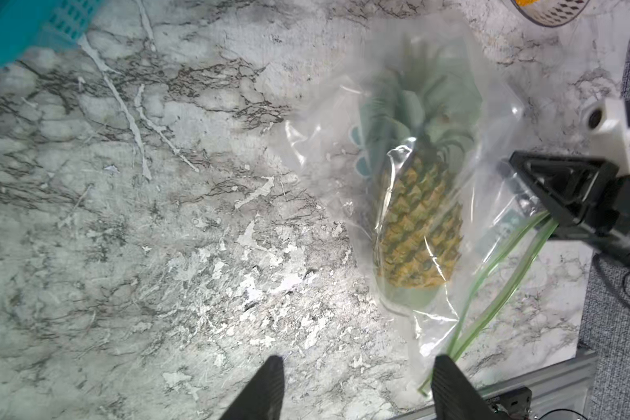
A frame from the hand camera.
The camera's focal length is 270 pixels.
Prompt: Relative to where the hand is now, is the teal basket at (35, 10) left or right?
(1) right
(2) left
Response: 2

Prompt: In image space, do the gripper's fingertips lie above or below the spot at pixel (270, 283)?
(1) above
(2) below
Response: 2

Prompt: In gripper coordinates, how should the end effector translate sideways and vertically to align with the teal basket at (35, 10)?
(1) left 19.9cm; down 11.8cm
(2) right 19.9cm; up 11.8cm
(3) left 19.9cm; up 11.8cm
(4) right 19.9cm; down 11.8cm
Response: 3

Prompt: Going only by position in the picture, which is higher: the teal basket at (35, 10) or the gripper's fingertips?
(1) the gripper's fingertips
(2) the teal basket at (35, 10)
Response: 2

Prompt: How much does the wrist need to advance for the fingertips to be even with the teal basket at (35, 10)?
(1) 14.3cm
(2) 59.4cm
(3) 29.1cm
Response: 1

